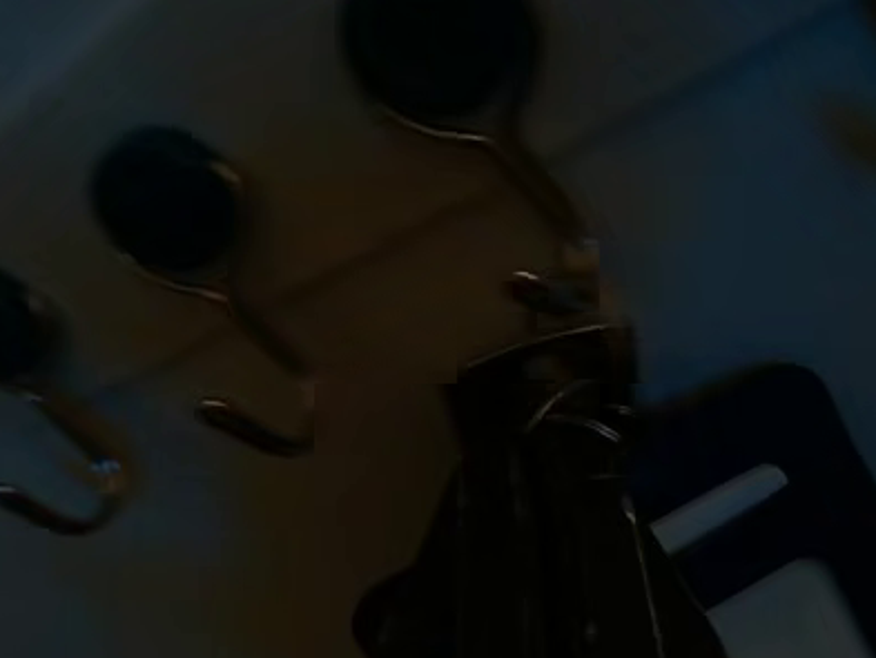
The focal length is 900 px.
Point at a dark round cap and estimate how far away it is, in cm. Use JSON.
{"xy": [161, 201], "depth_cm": 11.1}
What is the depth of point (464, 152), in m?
0.101
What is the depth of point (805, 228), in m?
0.101
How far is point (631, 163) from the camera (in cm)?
10.0
